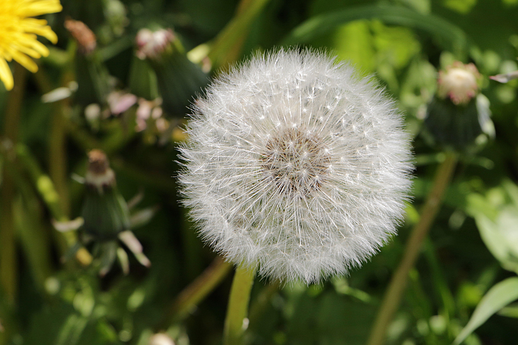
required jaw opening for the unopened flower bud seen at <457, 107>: 14 millimetres
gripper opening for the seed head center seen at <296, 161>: 13 millimetres
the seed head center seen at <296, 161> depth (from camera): 133 millimetres
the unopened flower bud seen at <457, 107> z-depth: 159 millimetres
